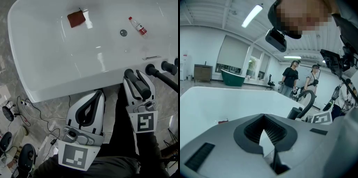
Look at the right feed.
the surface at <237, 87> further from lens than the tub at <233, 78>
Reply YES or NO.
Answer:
YES.
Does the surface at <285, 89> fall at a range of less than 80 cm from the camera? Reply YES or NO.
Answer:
NO.
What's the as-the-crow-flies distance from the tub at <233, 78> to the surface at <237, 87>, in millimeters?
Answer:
approx 483 mm
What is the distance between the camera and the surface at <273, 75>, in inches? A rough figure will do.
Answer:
Looks like 185 in.
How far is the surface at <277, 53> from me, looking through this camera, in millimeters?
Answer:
Close to 3268 mm.
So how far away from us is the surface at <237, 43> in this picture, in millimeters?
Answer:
Its depth is about 2000 mm.
